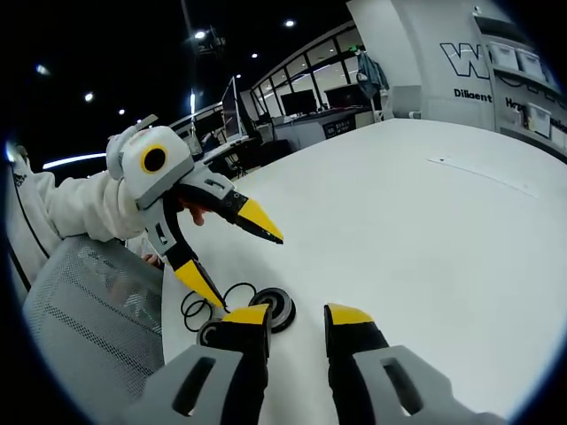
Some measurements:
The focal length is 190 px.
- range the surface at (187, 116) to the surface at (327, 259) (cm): 531.0
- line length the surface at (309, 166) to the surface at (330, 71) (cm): 329.2
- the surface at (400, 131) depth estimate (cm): 57.2
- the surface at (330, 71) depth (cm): 254.6
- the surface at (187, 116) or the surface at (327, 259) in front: surface at (327, 259)
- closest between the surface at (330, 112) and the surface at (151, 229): surface at (151, 229)
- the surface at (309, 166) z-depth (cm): 48.7
